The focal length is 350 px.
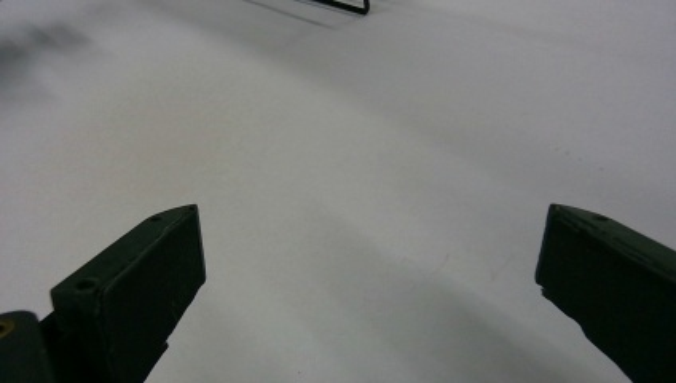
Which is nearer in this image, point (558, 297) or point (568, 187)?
point (558, 297)

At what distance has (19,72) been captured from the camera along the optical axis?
309 millimetres

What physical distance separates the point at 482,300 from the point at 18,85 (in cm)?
38.9

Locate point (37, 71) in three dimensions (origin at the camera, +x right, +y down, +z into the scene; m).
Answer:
(-0.265, -0.106, 0.305)

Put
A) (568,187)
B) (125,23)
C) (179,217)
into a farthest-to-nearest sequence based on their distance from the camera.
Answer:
(125,23) → (568,187) → (179,217)

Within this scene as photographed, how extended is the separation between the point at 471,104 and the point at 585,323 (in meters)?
0.139

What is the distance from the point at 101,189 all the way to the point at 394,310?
0.180m

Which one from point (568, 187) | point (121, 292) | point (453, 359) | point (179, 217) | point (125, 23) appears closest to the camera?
point (121, 292)

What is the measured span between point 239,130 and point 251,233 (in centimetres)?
7.6

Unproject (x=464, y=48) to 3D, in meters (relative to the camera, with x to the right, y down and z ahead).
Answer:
(0.082, -0.091, 0.221)

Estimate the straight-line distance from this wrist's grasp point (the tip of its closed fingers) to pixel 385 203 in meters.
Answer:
0.052

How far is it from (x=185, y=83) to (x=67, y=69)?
135 mm

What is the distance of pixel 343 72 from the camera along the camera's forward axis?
8.94 inches

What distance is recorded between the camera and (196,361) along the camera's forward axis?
0.134 metres

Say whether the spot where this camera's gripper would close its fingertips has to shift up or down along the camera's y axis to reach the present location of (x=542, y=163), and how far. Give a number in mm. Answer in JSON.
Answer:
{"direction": "up", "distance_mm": 19}

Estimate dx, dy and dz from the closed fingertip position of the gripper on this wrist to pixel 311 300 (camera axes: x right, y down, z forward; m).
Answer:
(-0.019, 0.038, 0.029)

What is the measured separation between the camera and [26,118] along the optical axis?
10.30 inches

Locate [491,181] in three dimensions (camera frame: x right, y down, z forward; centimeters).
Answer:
(7.1, -0.5, 16.0)

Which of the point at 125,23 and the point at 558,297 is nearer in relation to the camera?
the point at 558,297

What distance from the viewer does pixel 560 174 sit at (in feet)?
0.510

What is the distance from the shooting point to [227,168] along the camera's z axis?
0.635ft

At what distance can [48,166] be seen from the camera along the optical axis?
0.222 meters

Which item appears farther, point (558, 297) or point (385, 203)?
point (385, 203)

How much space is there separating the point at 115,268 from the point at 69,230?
0.162 meters

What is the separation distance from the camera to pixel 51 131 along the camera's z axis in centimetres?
24.5

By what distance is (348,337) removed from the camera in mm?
130

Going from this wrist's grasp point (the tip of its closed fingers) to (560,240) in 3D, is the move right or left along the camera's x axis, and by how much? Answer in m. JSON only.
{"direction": "right", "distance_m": 0.044}
